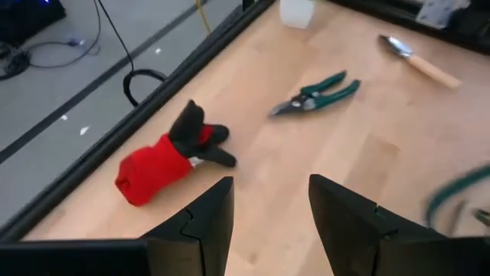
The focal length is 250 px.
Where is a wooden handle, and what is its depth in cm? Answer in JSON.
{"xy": [417, 61], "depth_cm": 44.2}
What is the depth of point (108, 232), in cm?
31.6
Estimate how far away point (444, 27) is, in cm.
47.4
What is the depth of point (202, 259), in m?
0.059
